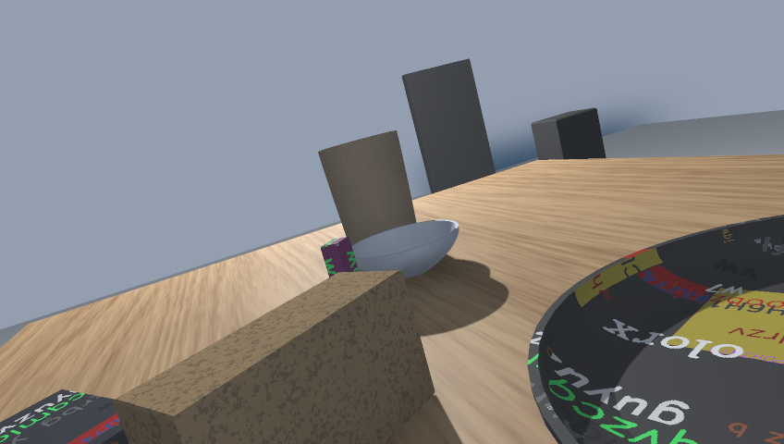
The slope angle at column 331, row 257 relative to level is 90°.
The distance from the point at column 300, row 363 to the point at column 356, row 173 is 287 mm.
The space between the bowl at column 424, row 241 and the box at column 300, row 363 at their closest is 123 mm.
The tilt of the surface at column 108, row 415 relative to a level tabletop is 0°.
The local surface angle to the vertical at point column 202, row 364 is 90°.
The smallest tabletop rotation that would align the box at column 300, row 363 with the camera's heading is 40°.
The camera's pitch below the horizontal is 11°.
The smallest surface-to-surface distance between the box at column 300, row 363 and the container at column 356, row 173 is 215 mm.
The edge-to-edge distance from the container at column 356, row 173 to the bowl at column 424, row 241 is 9 mm.
